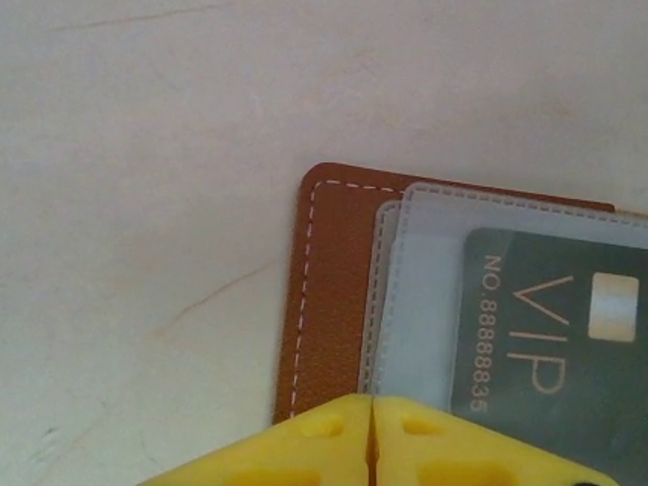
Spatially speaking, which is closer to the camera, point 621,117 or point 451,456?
point 451,456

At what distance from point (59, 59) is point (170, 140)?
21 mm

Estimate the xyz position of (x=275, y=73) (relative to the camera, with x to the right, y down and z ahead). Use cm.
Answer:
(-0.8, -2.8, 9.9)

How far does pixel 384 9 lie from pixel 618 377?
0.076 meters

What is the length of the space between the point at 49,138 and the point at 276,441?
0.057 meters

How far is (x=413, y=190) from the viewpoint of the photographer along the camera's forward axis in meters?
0.100

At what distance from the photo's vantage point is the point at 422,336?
3.81 inches

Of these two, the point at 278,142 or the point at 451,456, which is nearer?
the point at 451,456

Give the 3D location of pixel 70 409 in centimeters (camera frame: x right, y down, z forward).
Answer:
(-3.7, 2.5, 9.2)

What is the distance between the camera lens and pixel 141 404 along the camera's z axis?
0.094 m

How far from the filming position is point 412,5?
104mm

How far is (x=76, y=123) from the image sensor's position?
0.094m

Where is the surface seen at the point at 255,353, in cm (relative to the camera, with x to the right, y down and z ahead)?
(-1.1, 1.7, 9.7)

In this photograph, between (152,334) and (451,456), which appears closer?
(451,456)

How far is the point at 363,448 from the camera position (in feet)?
0.243

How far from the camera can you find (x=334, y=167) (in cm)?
10.0

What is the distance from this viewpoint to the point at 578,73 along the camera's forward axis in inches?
4.30

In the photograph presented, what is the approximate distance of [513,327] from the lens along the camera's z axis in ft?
0.322

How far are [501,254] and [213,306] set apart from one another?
48 mm

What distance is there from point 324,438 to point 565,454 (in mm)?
48
